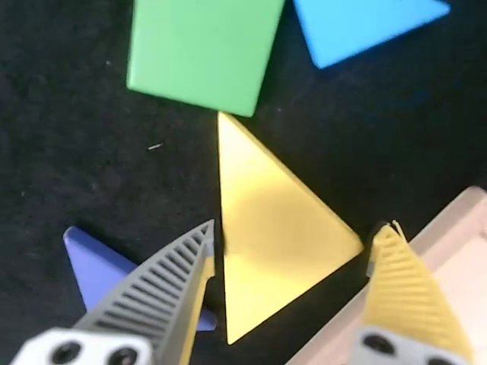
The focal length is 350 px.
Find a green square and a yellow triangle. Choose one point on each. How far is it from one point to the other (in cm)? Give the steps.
Green square: at (200, 52), depth ≈ 9.2 cm
Yellow triangle: at (268, 231), depth ≈ 11.6 cm
Difference in the image plane ≈ 5.5 cm
Depth difference = 11.6 - 9.2 = 2.4 cm
Total distance = sqrt(difference in the image plane^2 + depth difference^2) = sqrt(5.5^2 + 2.4^2) = 6.0 cm
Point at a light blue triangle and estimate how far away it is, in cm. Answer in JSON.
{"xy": [340, 28], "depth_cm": 9.1}
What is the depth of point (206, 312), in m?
0.142
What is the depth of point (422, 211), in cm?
12.2
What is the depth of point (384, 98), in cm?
10.6
